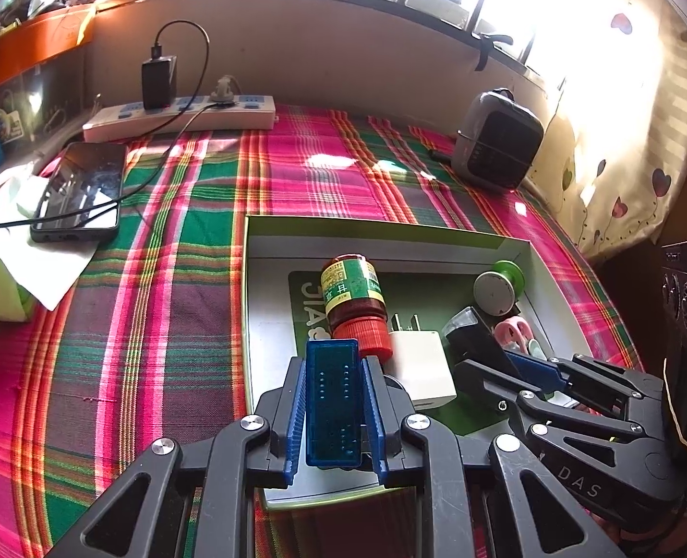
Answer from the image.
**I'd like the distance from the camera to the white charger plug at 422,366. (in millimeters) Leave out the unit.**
141

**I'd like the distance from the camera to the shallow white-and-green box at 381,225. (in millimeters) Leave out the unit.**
187

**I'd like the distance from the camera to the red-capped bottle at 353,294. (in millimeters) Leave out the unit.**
147

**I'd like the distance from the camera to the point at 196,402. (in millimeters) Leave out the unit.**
121

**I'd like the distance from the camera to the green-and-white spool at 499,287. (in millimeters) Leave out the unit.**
190

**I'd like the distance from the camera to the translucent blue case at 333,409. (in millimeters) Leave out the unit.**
108

